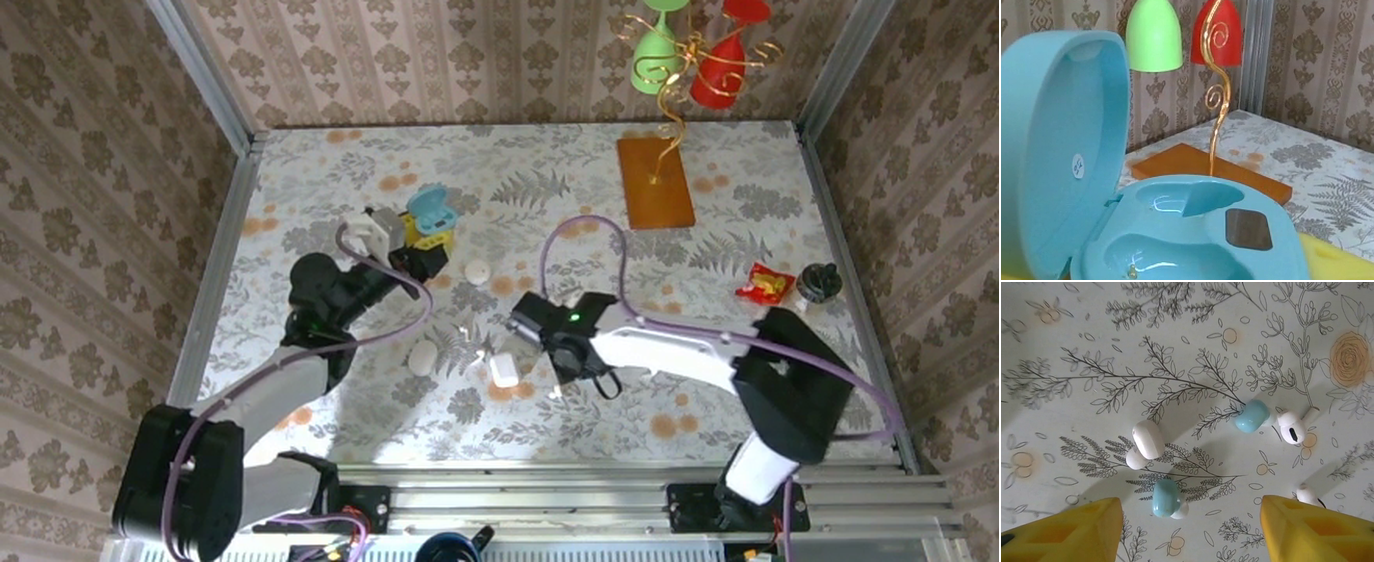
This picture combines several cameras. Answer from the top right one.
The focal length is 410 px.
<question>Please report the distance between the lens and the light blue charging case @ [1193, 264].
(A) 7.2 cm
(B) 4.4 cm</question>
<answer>(A) 7.2 cm</answer>
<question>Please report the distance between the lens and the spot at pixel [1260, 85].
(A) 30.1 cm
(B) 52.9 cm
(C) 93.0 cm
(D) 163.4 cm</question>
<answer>(C) 93.0 cm</answer>
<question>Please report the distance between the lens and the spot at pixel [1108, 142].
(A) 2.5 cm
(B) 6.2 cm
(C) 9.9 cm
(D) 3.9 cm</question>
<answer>(C) 9.9 cm</answer>
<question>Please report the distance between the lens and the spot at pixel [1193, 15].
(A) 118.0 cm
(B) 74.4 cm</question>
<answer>(B) 74.4 cm</answer>
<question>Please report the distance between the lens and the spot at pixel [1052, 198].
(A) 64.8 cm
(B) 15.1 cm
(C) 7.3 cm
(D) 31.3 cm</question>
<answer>(C) 7.3 cm</answer>
